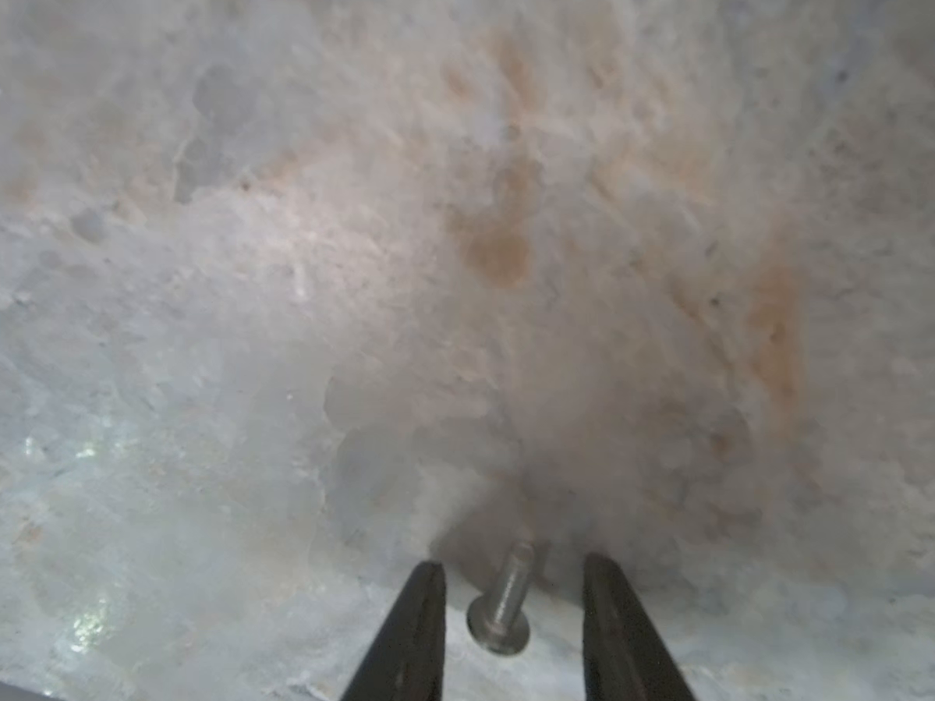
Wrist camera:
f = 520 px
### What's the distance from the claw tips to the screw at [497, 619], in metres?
The screw at [497, 619] is 0.007 metres away.

